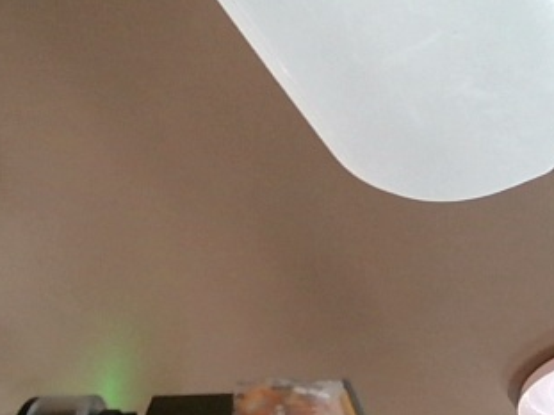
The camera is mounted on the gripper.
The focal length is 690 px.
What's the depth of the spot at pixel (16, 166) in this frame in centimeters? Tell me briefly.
Estimated at 50.1 centimeters.

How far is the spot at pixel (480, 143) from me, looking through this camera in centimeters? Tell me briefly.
Roughly 29.8 centimeters from the viewpoint.

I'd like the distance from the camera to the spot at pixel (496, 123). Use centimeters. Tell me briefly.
29.1 centimeters, roughly.

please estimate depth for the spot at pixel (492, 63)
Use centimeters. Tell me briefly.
Roughly 27.1 centimeters from the viewpoint.

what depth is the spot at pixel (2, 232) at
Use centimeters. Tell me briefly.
About 55.0 centimeters from the camera.

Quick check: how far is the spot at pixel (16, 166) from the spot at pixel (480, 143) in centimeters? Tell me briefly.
It comes to 34.4 centimeters.

